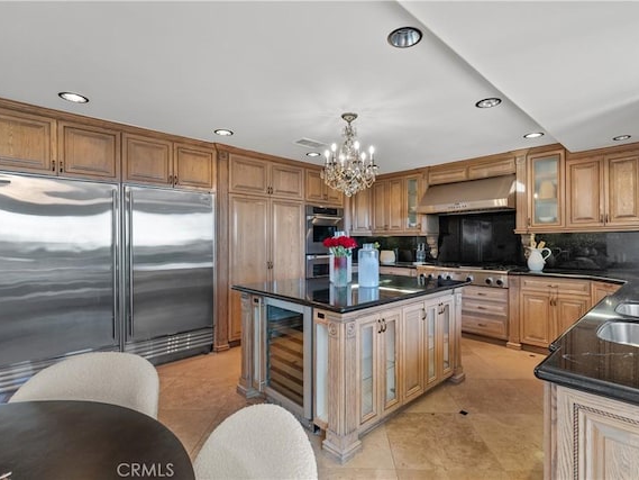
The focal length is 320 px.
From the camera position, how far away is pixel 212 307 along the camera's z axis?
3698 millimetres

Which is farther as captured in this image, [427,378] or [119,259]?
[119,259]

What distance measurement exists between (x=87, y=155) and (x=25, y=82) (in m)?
0.75

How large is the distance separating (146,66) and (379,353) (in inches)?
92.3

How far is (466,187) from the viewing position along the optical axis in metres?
4.29

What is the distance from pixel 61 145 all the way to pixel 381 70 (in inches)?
110

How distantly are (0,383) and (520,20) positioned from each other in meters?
4.16

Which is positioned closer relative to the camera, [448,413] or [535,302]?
[448,413]

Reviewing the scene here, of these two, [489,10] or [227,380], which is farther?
[227,380]

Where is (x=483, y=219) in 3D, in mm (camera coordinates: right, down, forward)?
(2373, -291, 4485)

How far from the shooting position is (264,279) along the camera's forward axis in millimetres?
4172

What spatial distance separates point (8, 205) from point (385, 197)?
443cm

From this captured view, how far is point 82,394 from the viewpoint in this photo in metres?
1.31

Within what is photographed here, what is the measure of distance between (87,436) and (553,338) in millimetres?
4015

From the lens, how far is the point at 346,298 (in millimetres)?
2029

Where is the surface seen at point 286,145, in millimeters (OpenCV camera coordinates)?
(-372, -1106, 3772)

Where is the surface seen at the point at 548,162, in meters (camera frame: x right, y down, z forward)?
(2.69, -0.91, 3.61)

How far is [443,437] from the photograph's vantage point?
2.01m

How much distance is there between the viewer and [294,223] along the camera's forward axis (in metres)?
4.49

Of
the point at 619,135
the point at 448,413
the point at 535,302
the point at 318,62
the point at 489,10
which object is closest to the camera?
the point at 489,10

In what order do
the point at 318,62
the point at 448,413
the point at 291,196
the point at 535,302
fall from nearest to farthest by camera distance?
the point at 318,62 < the point at 448,413 < the point at 535,302 < the point at 291,196

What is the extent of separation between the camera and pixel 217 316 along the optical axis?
3745mm

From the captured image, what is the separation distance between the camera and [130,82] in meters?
2.30
